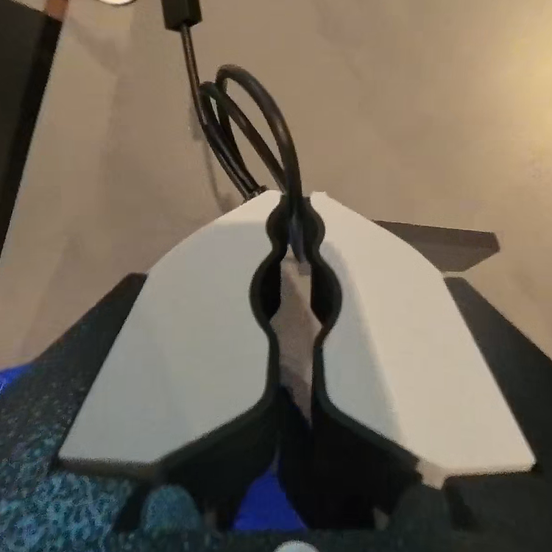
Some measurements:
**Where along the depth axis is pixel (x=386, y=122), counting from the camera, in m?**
0.325 meters

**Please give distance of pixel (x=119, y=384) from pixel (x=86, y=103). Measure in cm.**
37.2 centimeters

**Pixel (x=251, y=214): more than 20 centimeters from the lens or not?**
No

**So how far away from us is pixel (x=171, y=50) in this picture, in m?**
0.360 meters

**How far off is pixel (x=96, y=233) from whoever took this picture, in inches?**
16.1 inches

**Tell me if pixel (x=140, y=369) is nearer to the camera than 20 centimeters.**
Yes

